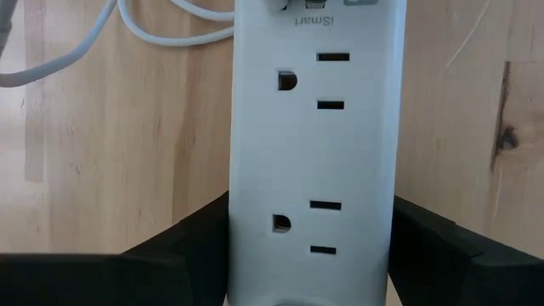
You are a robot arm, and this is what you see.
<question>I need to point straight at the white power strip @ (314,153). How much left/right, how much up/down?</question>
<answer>1 millimetre right, 31 millimetres up</answer>
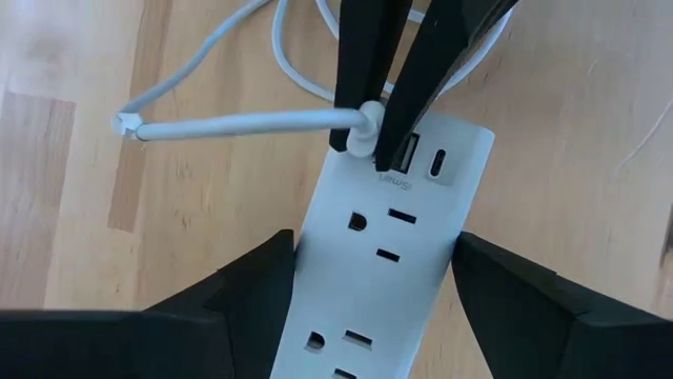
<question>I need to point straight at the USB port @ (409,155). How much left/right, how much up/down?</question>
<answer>11 millimetres right, 31 millimetres up</answer>
